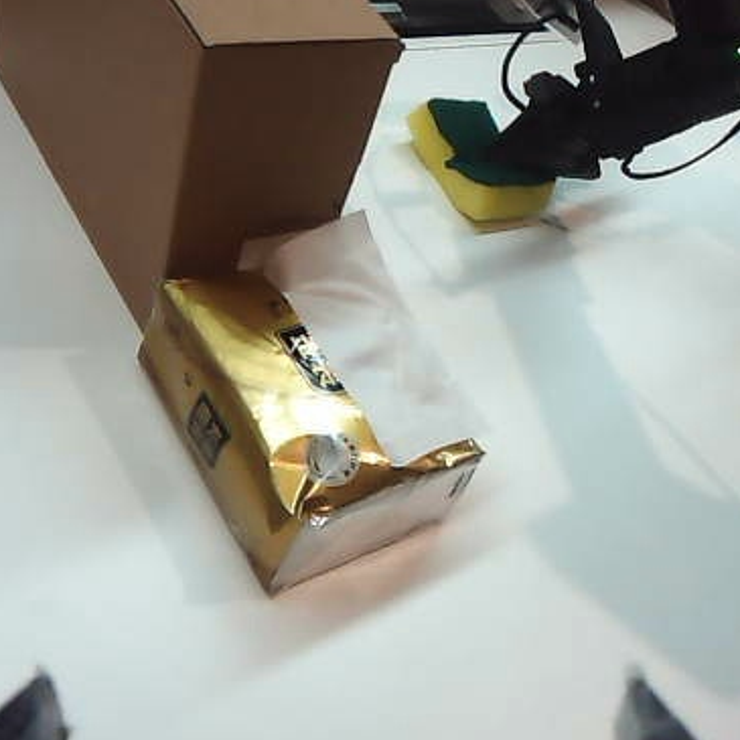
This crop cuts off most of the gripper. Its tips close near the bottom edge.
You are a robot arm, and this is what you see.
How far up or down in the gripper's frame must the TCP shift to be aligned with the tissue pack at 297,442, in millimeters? The up/down move of the end effector in its own frame that lines it up with the tissue pack at 297,442 is 136 mm down.
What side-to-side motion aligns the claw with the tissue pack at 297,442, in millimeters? Roughly 46 mm to the left for the tissue pack at 297,442.
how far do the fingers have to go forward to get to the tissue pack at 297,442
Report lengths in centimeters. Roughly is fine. Around 24 cm to go.
